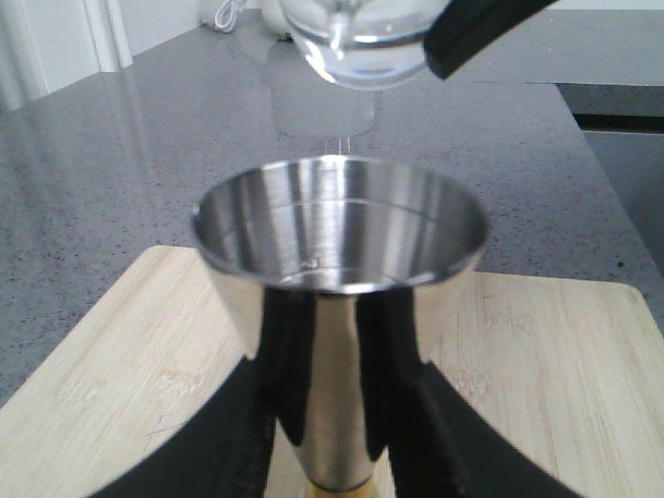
In the real scene, the spot at pixel [105, 214] and the spot at pixel [406, 303] are separated by 38.3 centimetres, point to point.
Judging by eye, the spot at pixel [237, 234] is 9.8 centimetres from the camera.
The range from the camera to the spot at pixel [406, 303] is 7.0 centimetres.
From the lens, the spot at pixel [125, 291] is about 29.2 centimetres away.
A straight line from the spot at pixel [125, 291] to the spot at pixel [218, 109] would be 37.3 centimetres long.
Judging by eye, the spot at pixel [105, 214] is 40.6 centimetres from the camera.
